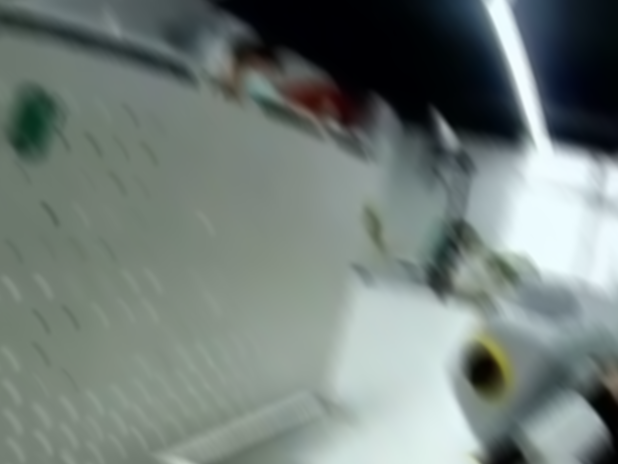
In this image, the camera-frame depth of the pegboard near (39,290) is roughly 27.8 centimeters.
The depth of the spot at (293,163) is 49.7 centimeters.
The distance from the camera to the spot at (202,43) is 279.5 centimeters.
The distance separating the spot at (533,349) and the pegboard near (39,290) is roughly 30.7 centimeters.
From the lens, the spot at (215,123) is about 39.1 centimeters away.
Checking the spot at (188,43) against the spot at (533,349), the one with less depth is the spot at (533,349).
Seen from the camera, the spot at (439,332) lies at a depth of 134.0 centimeters.
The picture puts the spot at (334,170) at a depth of 57.1 centimeters.
